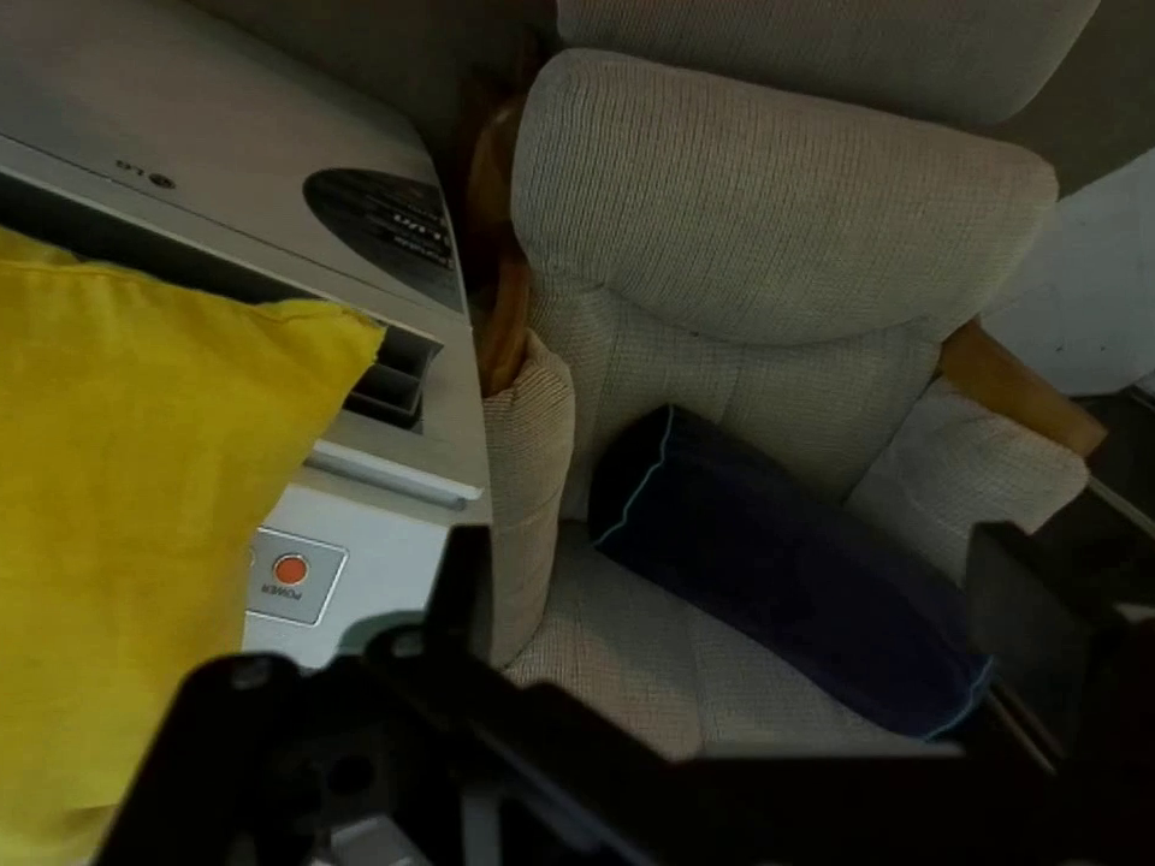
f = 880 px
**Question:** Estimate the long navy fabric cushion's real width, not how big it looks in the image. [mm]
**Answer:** 160

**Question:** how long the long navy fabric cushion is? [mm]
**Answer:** 469

